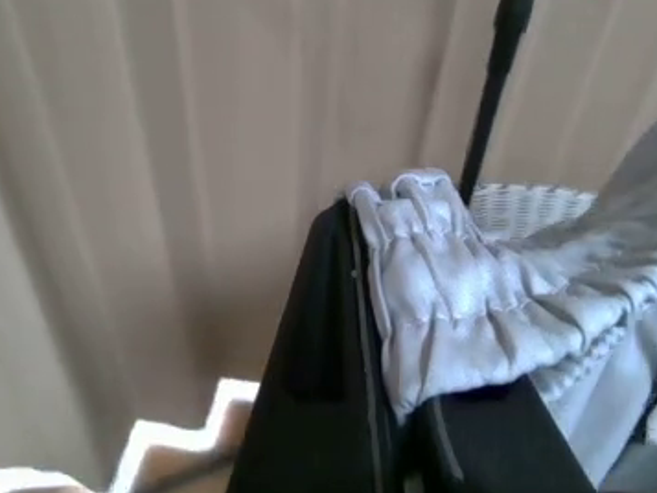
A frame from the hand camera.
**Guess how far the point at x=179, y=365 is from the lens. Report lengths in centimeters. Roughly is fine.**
Depth: 87 cm.

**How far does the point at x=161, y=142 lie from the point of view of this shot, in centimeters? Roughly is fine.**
Around 63 cm.

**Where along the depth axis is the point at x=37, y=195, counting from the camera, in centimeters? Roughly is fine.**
Its depth is about 59 cm.

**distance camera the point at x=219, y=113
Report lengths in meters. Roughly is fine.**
Roughly 0.63 m.

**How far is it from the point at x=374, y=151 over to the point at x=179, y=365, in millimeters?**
About 416 mm, straight-line.

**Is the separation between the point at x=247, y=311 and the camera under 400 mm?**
No.

